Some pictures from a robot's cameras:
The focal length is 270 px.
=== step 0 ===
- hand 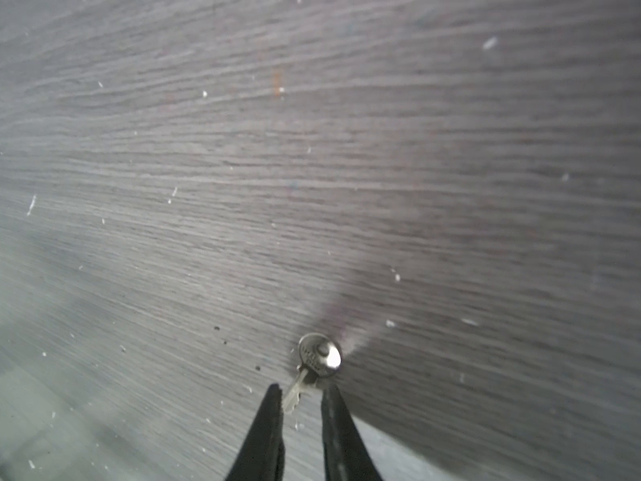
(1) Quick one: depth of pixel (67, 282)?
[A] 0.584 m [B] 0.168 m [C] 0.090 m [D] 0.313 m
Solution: B
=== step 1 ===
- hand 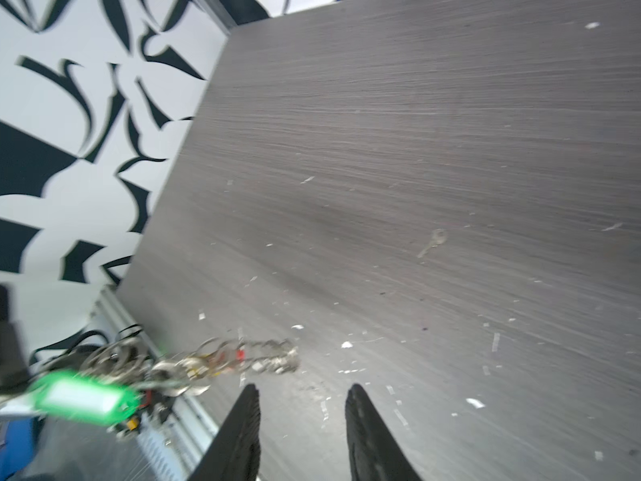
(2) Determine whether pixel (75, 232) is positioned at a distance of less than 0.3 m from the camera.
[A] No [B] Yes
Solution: A
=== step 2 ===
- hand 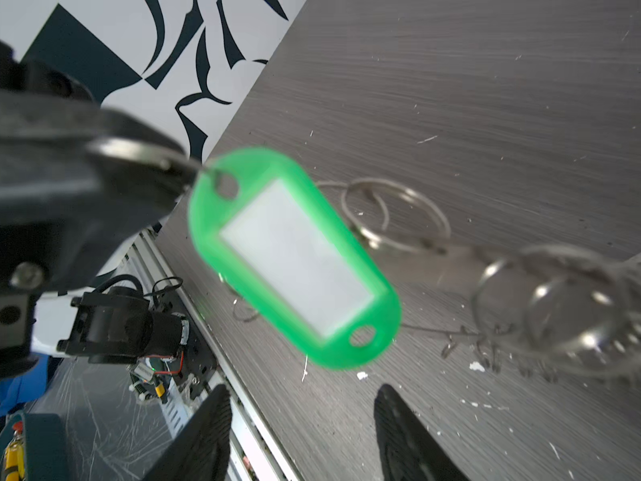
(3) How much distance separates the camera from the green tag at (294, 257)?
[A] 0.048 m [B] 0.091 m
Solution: A
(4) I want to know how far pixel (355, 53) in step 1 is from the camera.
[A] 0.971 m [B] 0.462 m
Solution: B
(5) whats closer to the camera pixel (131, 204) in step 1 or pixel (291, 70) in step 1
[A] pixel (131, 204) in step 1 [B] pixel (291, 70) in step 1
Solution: B
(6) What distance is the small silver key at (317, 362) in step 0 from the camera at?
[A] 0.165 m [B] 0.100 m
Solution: B
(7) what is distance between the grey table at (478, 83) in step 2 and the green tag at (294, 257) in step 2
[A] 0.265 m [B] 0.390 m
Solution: B
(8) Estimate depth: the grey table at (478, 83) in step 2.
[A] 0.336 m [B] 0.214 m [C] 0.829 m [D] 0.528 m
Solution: A
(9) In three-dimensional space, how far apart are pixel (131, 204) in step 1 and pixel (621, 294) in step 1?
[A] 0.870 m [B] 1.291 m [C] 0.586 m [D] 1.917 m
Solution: A
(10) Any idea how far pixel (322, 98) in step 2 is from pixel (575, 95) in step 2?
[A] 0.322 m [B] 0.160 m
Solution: A
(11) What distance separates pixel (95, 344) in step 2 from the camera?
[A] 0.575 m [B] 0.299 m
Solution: B
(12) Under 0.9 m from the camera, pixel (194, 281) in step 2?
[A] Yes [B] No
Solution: A
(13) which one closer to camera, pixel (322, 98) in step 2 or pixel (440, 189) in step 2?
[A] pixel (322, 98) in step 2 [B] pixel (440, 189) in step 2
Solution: B
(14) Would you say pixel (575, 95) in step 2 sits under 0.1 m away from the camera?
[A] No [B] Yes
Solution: A
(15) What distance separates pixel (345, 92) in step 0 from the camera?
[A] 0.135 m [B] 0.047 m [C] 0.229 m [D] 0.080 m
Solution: D
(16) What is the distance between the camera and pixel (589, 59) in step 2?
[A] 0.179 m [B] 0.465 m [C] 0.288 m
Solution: C
